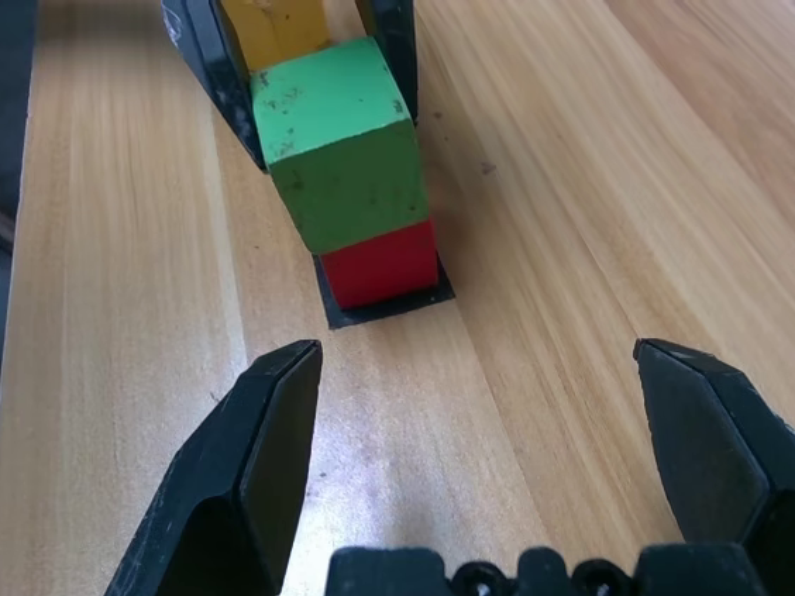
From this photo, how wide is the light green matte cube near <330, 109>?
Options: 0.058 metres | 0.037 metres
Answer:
0.037 metres
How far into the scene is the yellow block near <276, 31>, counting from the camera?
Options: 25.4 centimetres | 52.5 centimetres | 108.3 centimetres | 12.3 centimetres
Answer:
25.4 centimetres
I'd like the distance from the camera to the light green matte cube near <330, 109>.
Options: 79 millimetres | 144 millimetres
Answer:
144 millimetres
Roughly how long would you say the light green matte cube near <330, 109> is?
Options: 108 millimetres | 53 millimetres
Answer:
53 millimetres
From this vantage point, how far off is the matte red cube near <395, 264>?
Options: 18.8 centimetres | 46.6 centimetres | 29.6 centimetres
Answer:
18.8 centimetres
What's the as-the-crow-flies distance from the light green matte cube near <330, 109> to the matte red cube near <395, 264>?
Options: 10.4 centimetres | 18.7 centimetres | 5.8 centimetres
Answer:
5.8 centimetres
